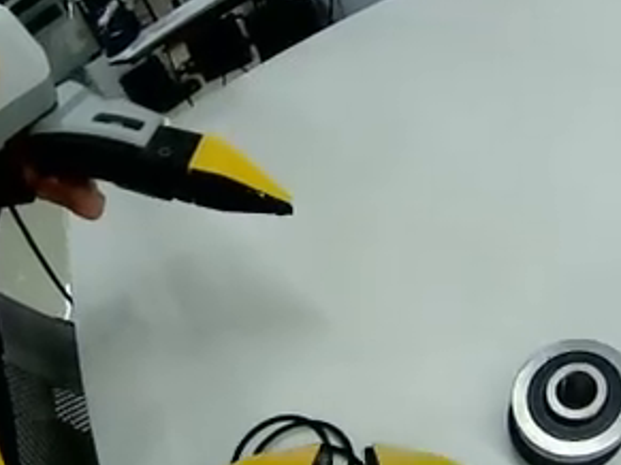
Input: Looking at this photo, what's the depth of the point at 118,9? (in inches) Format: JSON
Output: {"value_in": 127.3}
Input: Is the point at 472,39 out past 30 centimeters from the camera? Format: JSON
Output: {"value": true}
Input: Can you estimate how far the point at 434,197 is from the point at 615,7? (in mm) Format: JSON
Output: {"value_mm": 337}
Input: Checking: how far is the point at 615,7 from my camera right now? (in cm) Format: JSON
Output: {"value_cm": 34.1}
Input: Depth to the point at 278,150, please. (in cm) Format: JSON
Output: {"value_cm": 35.9}
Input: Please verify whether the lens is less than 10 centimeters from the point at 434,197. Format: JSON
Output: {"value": false}
